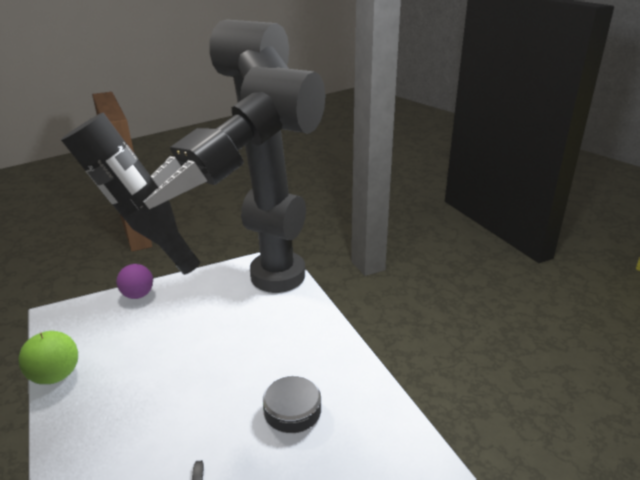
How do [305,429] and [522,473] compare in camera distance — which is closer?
[305,429]

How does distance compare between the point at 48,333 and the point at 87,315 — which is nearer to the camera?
the point at 48,333

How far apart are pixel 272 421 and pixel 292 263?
0.375m

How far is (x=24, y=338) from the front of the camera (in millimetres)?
2021

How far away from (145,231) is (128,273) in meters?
0.343

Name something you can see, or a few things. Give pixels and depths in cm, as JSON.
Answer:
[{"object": "can", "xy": [292, 404], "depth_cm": 76.5}]

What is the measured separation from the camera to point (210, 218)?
2.828 meters

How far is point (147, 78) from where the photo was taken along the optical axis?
381.0 cm

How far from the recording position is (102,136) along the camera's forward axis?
64.4 centimetres

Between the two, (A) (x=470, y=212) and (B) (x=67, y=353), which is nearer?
(B) (x=67, y=353)

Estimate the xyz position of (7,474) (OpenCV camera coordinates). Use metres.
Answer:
(-0.875, 0.657, 1.519)

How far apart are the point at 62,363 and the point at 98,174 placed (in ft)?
1.108

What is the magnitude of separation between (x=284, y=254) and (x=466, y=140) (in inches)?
74.12

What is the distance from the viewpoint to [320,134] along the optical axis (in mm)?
3931

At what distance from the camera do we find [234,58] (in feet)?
2.671

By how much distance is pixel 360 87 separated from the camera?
200.5cm

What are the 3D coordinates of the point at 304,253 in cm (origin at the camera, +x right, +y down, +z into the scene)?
(-7.2, 6.3, 251.6)

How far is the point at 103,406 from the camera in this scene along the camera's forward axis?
81.2 centimetres
